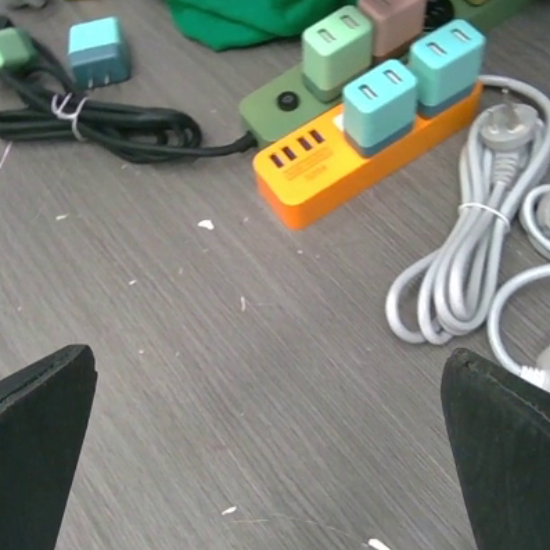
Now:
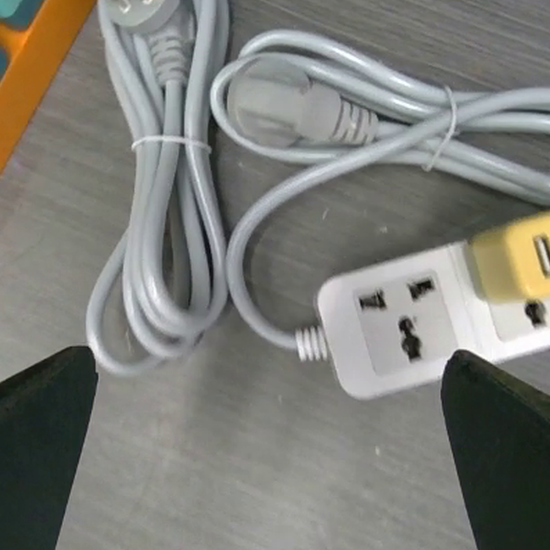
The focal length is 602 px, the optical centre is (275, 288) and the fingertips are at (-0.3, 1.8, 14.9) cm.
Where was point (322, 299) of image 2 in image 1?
out of view
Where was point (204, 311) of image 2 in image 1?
[465, 322]
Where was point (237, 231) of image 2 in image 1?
[509, 283]
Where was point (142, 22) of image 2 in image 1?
[502, 141]
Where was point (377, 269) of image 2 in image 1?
out of view
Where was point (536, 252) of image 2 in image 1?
out of view
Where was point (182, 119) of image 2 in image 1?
[500, 204]
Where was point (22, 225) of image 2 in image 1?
[357, 227]
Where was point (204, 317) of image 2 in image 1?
[463, 326]
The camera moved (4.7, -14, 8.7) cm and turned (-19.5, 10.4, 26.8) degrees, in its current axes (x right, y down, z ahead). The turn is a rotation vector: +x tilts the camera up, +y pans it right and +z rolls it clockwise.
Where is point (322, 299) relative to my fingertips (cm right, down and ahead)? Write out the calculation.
In image 1: out of view, so can't triangulate
Depth: about 23.4 cm
Right of the camera = (x - centre x) * depth / focal length = (322 - 275) * 23.4 / 602 = 1.8 cm
Down from the camera = (y - centre y) * depth / focal length = (299 - 288) * 23.4 / 602 = 0.4 cm
From the fingertips = (right, down, depth) - fingertips = (1.8, 0.4, 23.4) - (-0.3, 1.8, 14.9) = (2.1, -1.4, 8.5) cm
Is that point where the fingertips would close? no
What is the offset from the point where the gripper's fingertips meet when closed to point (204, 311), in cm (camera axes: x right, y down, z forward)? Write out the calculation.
In image 1: (465, 322)
Lens distortion: small
Without the rotation = (465, 322) rotated by (19.5, -10.4, -26.8) degrees = (307, 54)
Disparity in y = 54 - 311 = -257 px
Pixels from centre = 54 - 288 = -234 px
Depth = (focal length * move down - pixels from centre * move ahead) / disparity = (602 * (-14) - (-234) * 8.7) / (-257) = (-8428 - (-2035.8)) / (-257) = -6392.2 / (-257) = 24.9 cm
Right of the camera = (x - centre x) * depth / focal length = (204 - 275) * 24.9 / 602 = -2.9 cm
Down from the camera = (y - centre y) * depth / focal length = (311 - 288) * 24.9 / 602 = 1.0 cm
From the fingertips = (right, down, depth) - fingertips = (-2.9, 1.0, 24.9) - (-0.3, 1.8, 14.9) = (-2.6, -0.8, 10.0) cm
Is that point where the fingertips would close? no
